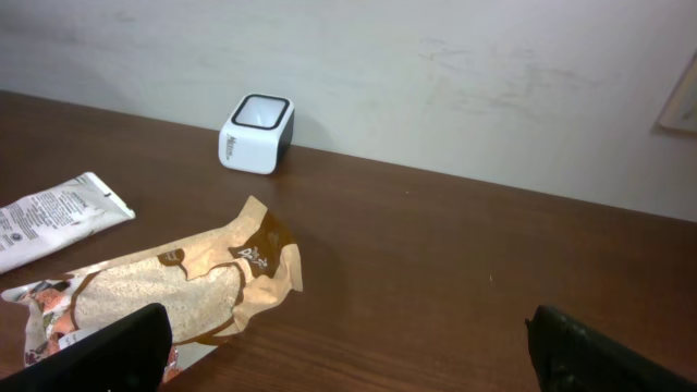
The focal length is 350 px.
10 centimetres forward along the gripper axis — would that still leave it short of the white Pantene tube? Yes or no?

yes

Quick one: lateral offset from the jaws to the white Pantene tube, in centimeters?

28.5 centimetres left

